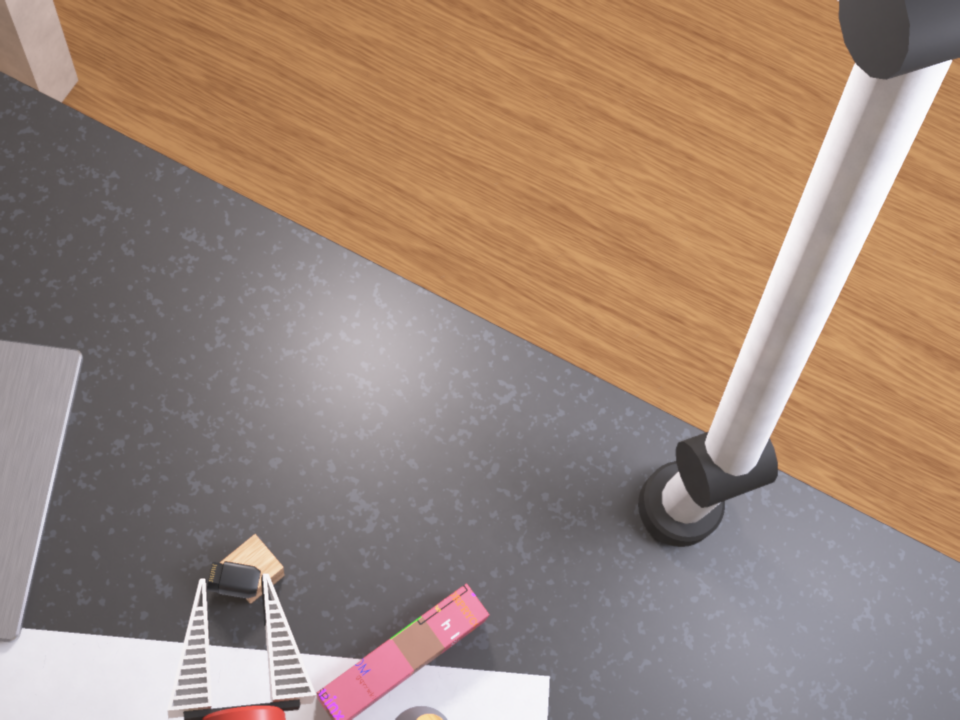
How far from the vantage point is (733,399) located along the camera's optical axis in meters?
1.082

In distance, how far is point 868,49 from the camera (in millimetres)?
728

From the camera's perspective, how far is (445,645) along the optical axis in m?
1.247

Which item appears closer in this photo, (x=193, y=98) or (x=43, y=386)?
(x=43, y=386)

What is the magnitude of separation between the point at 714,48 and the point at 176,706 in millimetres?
1986

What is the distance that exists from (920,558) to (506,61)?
1.475 m

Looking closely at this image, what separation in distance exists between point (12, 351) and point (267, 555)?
35.3cm

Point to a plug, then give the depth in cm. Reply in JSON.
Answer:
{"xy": [234, 579], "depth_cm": 105.4}

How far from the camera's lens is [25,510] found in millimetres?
1278

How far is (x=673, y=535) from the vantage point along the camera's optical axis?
52.18 inches

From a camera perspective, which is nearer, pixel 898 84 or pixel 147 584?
pixel 898 84

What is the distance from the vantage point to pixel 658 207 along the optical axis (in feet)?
8.083

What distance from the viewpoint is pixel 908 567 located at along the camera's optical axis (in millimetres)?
1378

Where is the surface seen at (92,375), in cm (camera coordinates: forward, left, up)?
(134.7, 41.0, -1.6)

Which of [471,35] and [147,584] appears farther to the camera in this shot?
[471,35]

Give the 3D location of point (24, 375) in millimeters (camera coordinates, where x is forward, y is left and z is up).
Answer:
(1326, 474, -16)

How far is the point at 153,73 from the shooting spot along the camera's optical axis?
2437 mm

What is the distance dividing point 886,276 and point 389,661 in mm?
1580
